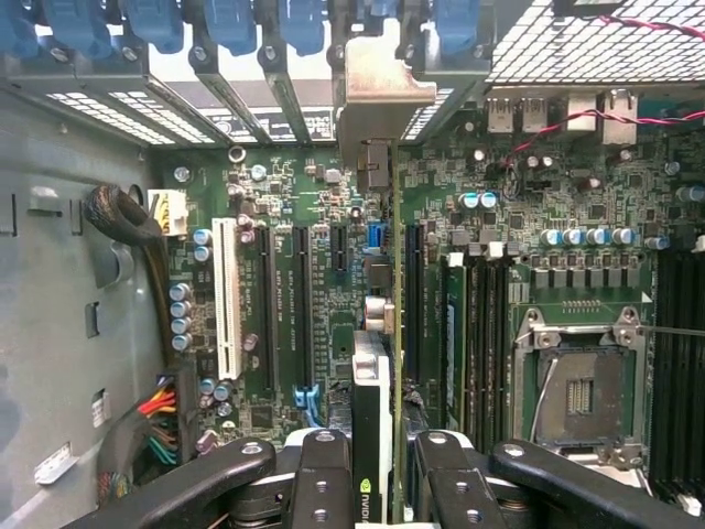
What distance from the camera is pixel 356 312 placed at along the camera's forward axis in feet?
0.798

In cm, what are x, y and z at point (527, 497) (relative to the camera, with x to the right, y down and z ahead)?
(3.8, 4.9, 9.3)

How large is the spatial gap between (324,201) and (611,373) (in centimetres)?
19.1

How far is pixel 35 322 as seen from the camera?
148 mm

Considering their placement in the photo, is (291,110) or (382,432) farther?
(291,110)

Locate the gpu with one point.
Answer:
(380, 364)

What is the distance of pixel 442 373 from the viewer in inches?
9.64

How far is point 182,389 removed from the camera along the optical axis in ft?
0.735

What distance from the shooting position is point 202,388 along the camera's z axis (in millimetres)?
237

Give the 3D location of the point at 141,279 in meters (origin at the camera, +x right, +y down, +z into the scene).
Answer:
(-0.109, 0.005, 0.224)

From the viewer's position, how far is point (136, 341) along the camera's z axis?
216 mm

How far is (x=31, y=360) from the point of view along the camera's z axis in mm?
146

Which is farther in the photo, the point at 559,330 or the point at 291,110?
the point at 559,330

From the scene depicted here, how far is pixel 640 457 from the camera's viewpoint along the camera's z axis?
0.249 meters

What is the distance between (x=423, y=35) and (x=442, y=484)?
118 millimetres

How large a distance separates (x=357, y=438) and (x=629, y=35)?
16.3cm

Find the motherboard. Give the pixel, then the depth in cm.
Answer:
(320, 219), 23.9 cm

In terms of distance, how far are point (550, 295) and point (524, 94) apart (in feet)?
0.359

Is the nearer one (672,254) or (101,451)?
(101,451)
